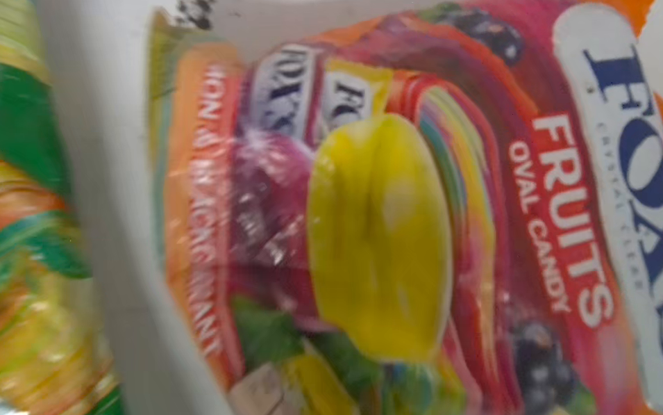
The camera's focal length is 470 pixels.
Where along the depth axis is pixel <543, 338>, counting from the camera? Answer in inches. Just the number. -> 4.1
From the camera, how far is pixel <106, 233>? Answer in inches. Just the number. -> 5.2
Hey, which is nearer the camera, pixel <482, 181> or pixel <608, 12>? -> pixel <482, 181>
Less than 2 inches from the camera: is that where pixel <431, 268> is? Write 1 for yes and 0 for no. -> 0
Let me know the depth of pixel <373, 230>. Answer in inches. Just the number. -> 3.9
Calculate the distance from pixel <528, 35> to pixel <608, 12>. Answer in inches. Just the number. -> 1.2
